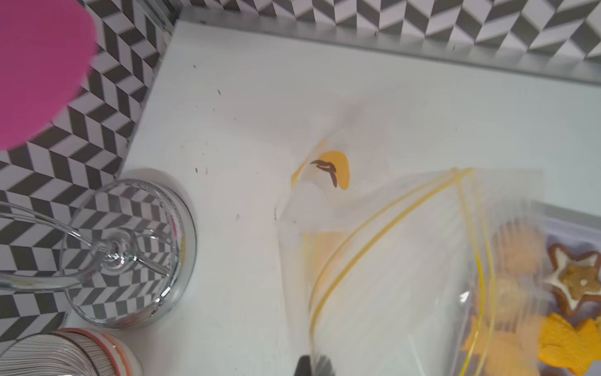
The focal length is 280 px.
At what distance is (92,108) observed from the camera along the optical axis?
338 millimetres

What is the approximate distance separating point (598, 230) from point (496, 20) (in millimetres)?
194

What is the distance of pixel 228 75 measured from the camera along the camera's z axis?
0.350m

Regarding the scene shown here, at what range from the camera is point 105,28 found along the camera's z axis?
1.103 ft

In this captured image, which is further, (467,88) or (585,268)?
(467,88)

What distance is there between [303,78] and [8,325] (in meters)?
0.429

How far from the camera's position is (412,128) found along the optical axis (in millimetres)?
292

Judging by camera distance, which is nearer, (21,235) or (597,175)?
(597,175)

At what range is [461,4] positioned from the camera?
10.60 inches

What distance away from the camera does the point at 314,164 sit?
294mm

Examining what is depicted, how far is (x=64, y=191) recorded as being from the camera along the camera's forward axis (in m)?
0.332

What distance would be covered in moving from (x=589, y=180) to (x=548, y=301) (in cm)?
11.1

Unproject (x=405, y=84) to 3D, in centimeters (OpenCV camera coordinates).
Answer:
(11.5, -10.4, 30.9)

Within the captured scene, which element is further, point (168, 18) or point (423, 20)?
point (168, 18)

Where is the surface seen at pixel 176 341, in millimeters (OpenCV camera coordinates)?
(-126, 146, 272)

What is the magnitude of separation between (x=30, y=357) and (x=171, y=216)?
0.152m

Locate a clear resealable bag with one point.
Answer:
[396,287]

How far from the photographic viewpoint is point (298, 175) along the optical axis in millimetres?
296
